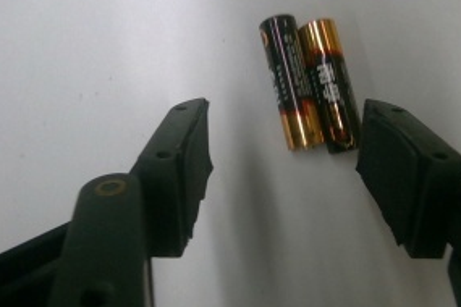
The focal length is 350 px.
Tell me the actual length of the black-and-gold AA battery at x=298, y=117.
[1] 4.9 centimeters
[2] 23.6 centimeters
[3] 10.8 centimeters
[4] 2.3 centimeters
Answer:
1
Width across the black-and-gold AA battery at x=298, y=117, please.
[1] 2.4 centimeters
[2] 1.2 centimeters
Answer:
2
